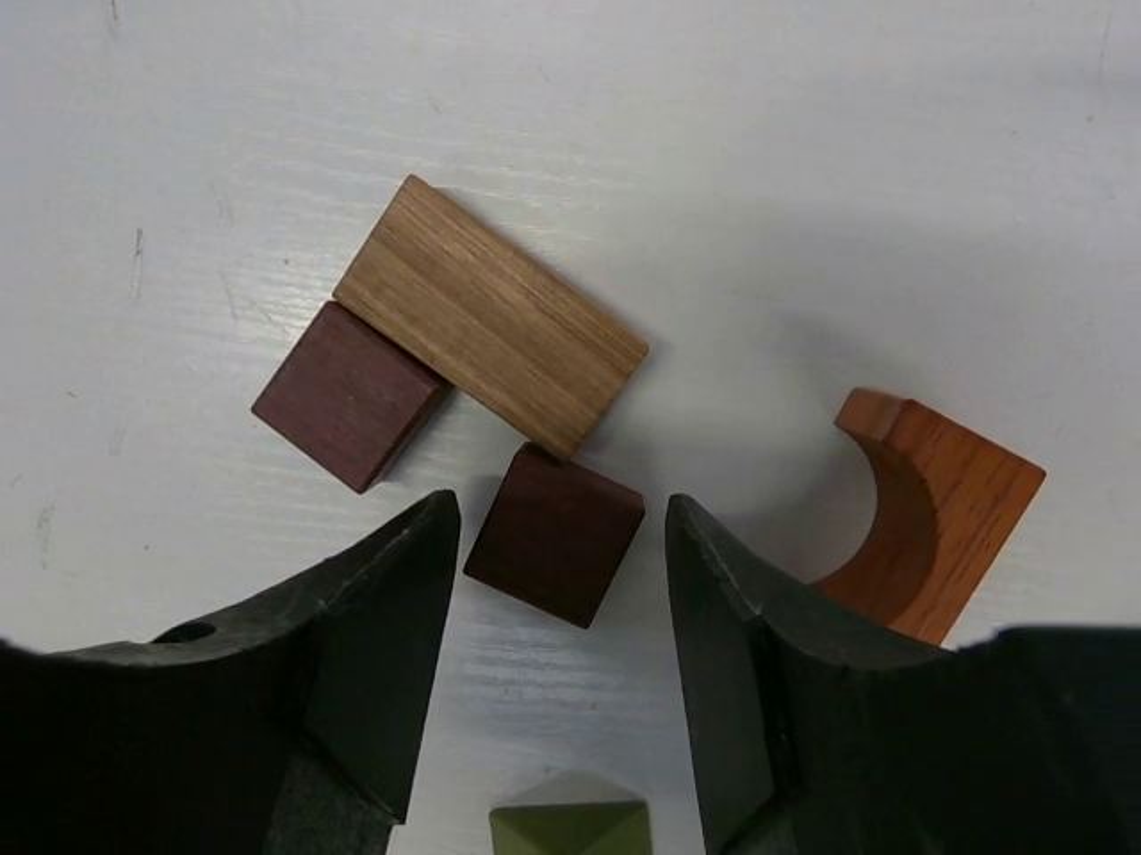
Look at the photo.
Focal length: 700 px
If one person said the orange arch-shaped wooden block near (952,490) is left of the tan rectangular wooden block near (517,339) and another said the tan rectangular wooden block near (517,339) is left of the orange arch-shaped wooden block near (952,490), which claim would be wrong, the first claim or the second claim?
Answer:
the first claim
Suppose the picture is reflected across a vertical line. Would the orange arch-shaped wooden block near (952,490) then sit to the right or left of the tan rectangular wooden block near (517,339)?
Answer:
left
